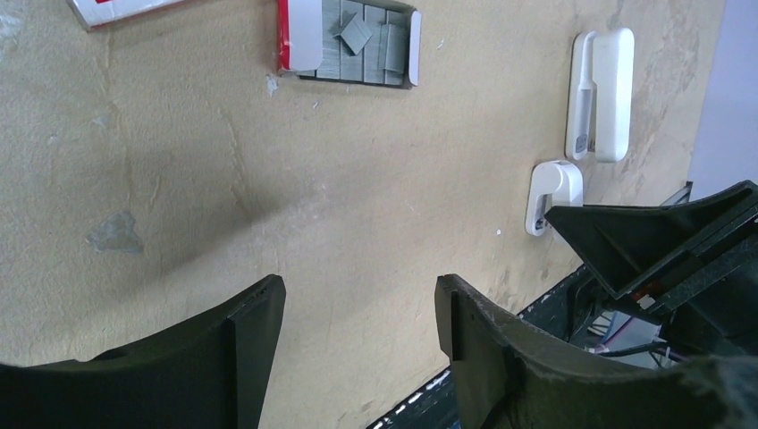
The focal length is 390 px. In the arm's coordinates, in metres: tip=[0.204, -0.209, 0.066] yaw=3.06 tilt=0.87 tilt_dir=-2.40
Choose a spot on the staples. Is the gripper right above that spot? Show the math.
Staples: pixel (357, 54)
Where the gripper would land: (295, 246)
Offset right in the picture: about 0.027 m
Offset up in the picture: about 0.090 m
Picture right, in the arm's axes = (cos(yaw), sin(yaw)) = (cos(3.06), sin(3.06)) = (-0.997, 0.082)
Picture up, in the arm's axes = (-sin(yaw), cos(yaw)) = (-0.082, -0.997)
Move = offset right * picture right + offset up * picture up = 0.027 * (-0.997, 0.082) + 0.090 * (-0.082, -0.997) = (-0.034, -0.088) m
Target = tip + move = (0.204, -0.209) + (-0.034, -0.088) = (0.170, -0.297) m
Length of the move = sqrt((-0.034)^2 + (-0.088)^2) = 0.094 m
Lined up (within 0.02 m)? 0.094 >= 0.02, so no
